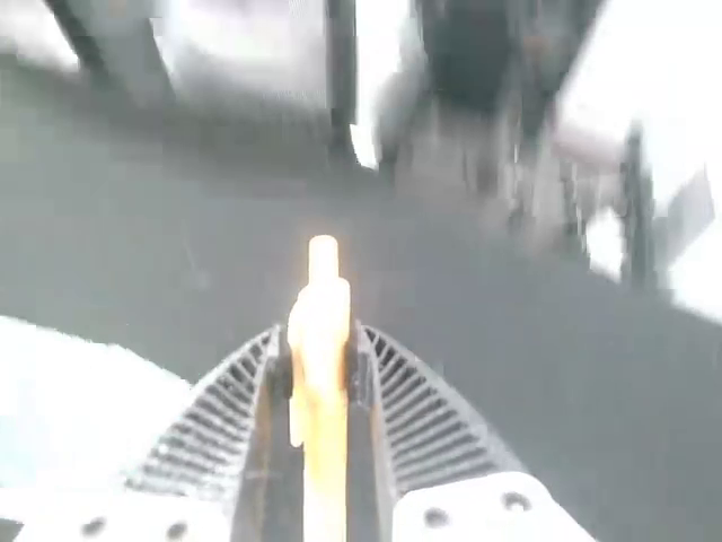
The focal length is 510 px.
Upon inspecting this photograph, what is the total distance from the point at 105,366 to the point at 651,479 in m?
0.405

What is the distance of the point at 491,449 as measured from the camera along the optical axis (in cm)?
8.9

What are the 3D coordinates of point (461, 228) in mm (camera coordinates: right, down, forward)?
(107, -35, 509)

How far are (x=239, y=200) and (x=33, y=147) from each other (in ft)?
0.742

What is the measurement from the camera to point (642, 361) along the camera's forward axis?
0.430 m

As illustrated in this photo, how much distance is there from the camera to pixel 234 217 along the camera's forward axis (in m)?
0.489

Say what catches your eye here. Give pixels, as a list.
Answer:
- pen (320, 277)

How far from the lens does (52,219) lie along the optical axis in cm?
46.7

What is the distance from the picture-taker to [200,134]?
0.564 meters

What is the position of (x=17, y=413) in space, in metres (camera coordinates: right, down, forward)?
(-0.230, 0.102, 0.350)

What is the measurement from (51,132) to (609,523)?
2.030 feet

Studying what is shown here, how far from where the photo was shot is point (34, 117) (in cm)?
55.8

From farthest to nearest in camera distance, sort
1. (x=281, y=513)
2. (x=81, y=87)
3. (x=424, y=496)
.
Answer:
(x=81, y=87) → (x=281, y=513) → (x=424, y=496)

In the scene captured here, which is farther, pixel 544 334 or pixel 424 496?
pixel 544 334

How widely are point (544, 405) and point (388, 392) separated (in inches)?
13.09

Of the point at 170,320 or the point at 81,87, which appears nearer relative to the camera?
the point at 170,320

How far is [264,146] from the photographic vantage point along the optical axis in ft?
1.845

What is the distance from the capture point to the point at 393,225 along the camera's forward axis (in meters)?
0.502
